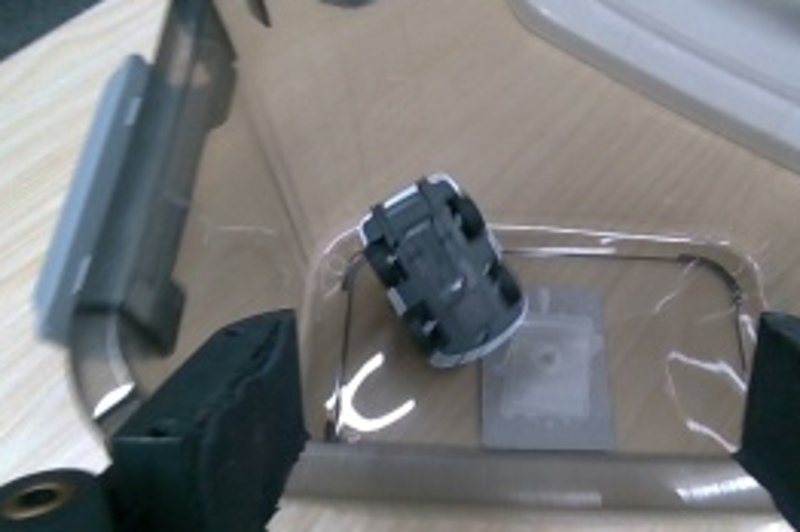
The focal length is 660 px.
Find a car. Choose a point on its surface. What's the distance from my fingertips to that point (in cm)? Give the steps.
Where the fingertips would meet: at (526, 359), depth ≈ 11.2 cm
Car: at (441, 270), depth ≈ 23.7 cm
Ahead = object depth − fingertip depth = 23.7 − 11.2 = 12.5 cm
Right of the fingertips ≈ -1.9 cm
Down from the fingertips ≈ -2.4 cm
Straight-line distance = √(ahead² + right² + down²) = √(12.5² + (-1.9)² + (-2.4)²) = 12.9 cm
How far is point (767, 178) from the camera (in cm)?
32.2
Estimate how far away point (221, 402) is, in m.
0.074
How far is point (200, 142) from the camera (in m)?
0.175
